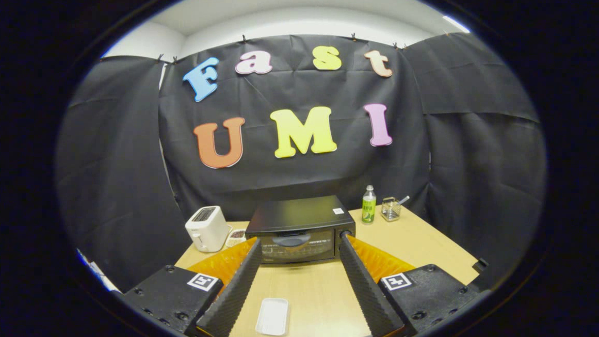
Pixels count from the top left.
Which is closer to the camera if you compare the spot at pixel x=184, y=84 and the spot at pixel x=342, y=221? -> spot at pixel x=342, y=221
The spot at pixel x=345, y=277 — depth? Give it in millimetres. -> 369
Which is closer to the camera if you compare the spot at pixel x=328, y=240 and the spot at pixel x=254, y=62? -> spot at pixel x=328, y=240
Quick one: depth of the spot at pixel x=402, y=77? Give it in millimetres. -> 869
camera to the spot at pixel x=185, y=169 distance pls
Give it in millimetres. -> 877
